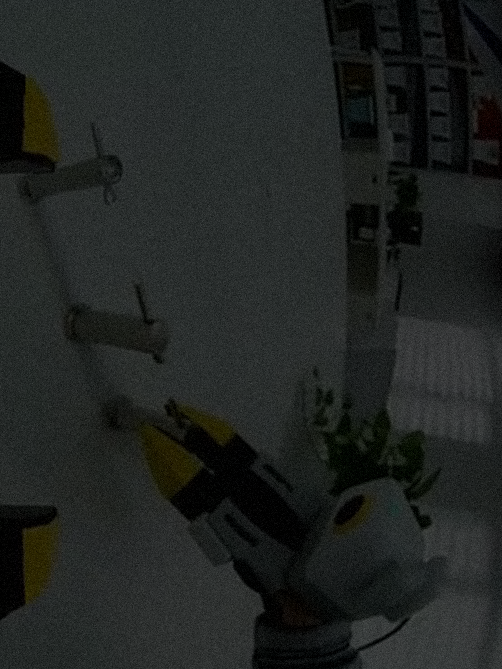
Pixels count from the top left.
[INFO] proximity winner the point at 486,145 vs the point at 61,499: The point at 61,499
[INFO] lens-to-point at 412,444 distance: 86.1 cm
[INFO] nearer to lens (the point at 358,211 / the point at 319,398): The point at 319,398
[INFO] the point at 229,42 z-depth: 33.5 cm
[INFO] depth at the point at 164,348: 20.4 cm
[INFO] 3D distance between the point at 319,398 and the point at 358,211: 354.2 cm
